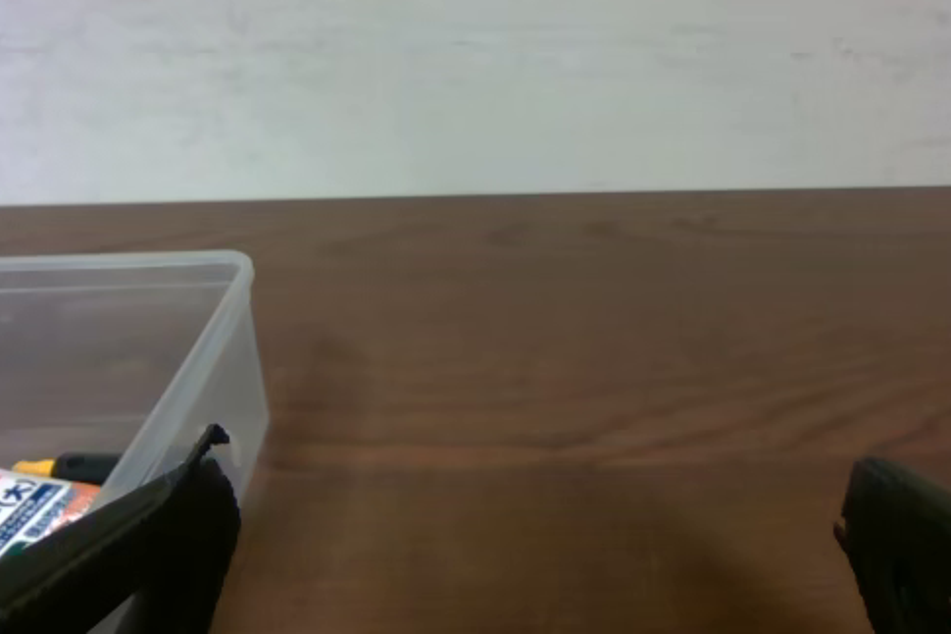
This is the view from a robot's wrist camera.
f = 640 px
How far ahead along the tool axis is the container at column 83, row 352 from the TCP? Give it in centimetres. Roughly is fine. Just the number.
21
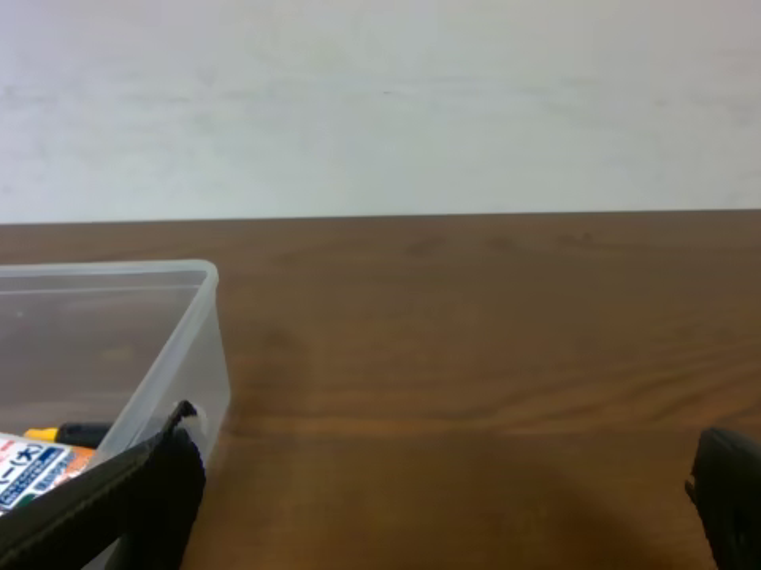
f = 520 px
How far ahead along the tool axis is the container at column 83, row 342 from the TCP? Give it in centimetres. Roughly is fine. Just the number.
21
